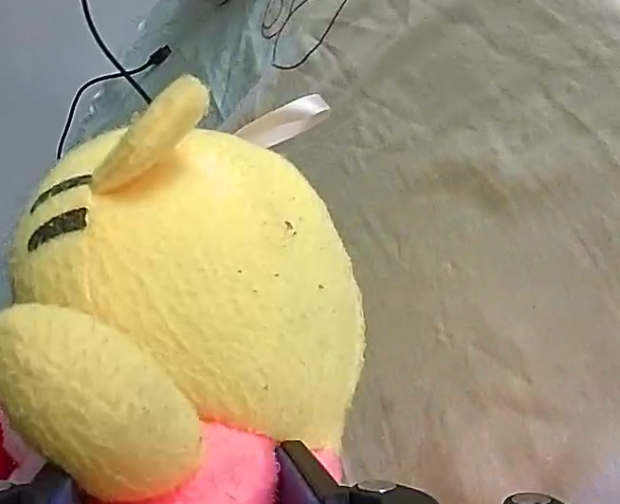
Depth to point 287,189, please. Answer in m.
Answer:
Close to 0.146m.
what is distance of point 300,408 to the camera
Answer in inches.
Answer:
It's 5.4in away.
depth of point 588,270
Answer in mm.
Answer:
210mm from the camera.
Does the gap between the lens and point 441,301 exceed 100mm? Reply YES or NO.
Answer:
YES
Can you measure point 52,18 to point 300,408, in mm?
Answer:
632mm
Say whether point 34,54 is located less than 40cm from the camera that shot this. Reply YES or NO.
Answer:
NO
